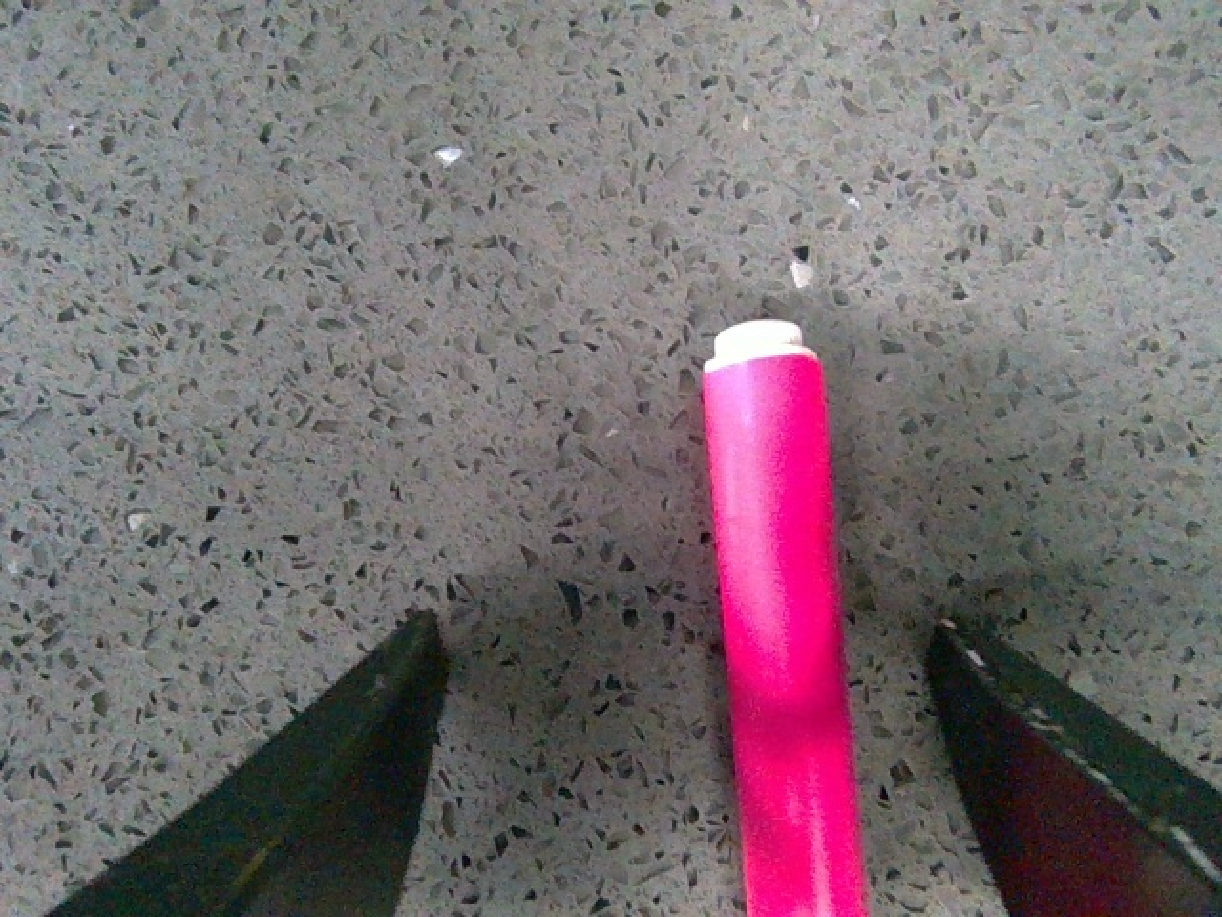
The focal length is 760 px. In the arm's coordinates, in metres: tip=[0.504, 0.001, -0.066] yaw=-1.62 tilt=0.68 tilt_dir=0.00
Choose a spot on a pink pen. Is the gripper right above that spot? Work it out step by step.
Pink pen: at (766, 415)
Going straight down, the gripper lands at: (671, 637)
Offset right in the picture ≈ 0.011 m
Offset up in the picture ≈ 0.028 m
Picture right, in the arm's axes = (cos(yaw), sin(yaw)) = (cos(-1.62), sin(-1.62)) = (-0.049, -0.999)
Picture up, in the arm's axes = (-sin(yaw), cos(yaw)) = (0.999, -0.049)
Move = offset right · picture right + offset up · picture up = 0.011 · (-0.049, -0.999) + 0.028 · (0.999, -0.049) = (0.027, -0.012) m
New position = tip + move = (0.504, 0.001) + (0.027, -0.012) = (0.531, -0.011) m
Length of the move = √(0.027² + (-0.012)²) = 0.030 m
Lined up (within 0.02 m)? 0.030 ≥ 0.02, so no
